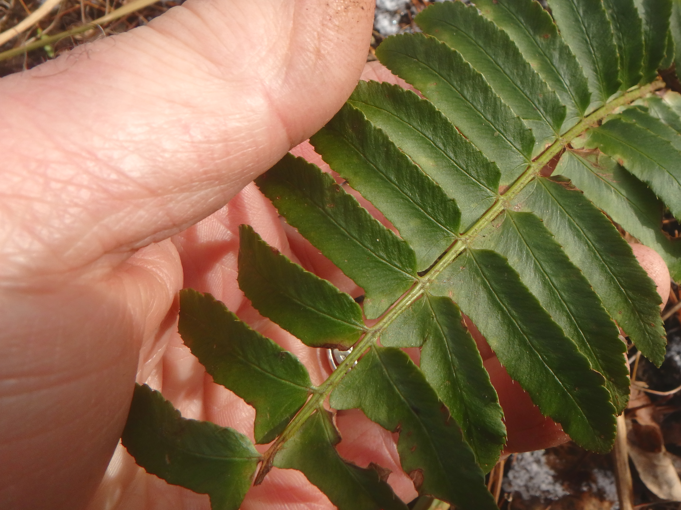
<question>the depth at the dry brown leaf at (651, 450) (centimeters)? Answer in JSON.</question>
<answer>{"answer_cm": 19.5}</answer>
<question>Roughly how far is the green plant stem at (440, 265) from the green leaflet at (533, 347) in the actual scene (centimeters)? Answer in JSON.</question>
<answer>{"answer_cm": 2.4}</answer>
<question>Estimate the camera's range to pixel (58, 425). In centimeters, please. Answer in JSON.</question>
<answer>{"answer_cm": 12.3}</answer>
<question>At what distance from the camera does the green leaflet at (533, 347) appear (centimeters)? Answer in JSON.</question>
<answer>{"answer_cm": 13.3}</answer>
